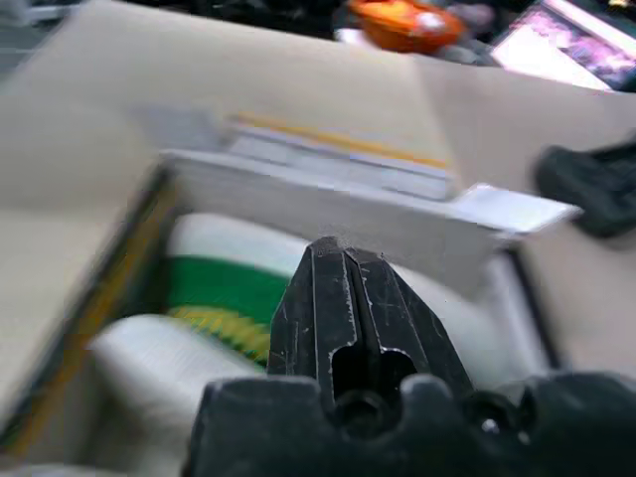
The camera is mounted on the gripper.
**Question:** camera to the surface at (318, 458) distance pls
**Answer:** About 4.5 cm.

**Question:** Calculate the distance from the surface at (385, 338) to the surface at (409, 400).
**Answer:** About 1.1 cm.

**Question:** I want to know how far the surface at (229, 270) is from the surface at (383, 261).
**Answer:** About 10.1 cm.

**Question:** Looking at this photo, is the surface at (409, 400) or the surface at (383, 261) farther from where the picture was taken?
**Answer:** The surface at (383, 261).

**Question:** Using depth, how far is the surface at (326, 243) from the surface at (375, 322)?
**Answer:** About 2.7 cm.

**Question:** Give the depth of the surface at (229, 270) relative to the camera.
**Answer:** About 16.8 cm.

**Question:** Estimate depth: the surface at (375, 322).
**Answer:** About 6.4 cm.

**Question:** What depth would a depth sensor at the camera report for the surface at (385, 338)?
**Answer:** About 6.2 cm.

